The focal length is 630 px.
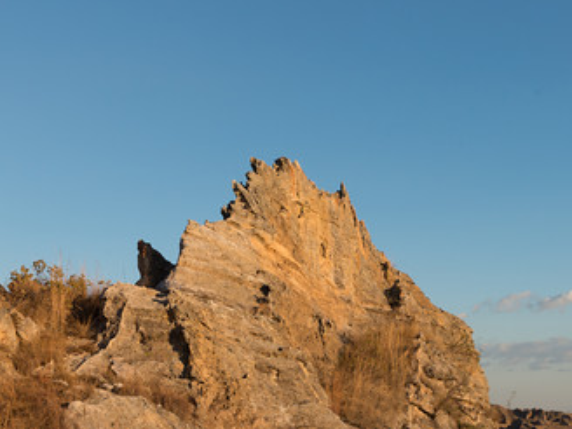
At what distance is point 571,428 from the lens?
229ft

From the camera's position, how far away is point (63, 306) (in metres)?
10.1

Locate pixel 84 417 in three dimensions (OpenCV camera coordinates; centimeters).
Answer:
(-217, 219, 639)

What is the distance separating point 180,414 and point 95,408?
130cm

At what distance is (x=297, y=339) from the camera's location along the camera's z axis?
10.9 m

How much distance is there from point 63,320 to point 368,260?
786 cm

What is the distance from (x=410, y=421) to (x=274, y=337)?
261cm

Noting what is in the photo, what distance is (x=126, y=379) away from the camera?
8.08m

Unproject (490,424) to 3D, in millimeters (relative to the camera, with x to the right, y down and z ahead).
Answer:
(4082, 4272, 12451)

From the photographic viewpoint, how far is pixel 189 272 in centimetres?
1062

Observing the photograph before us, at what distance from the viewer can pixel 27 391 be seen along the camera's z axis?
6923mm

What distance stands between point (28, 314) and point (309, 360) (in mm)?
4705

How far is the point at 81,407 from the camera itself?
6.52 m

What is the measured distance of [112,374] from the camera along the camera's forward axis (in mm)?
8090

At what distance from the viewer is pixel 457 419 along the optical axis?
11.3 meters

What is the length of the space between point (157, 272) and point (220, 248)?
4.99 ft

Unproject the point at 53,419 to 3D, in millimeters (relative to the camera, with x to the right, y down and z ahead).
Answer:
(-2495, 2200, 6341)

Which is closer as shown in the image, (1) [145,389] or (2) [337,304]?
(1) [145,389]

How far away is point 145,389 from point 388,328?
616 centimetres
